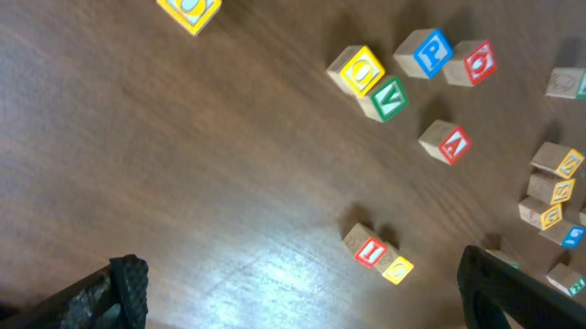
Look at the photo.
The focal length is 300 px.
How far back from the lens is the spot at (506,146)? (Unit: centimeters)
Around 35.4 cm.
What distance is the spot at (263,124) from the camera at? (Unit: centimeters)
Around 26.7 cm.
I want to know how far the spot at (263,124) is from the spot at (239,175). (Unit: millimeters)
Around 53 mm.
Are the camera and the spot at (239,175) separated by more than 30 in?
No.
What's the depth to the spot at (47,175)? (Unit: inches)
Around 9.3 in.
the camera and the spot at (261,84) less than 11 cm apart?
No.
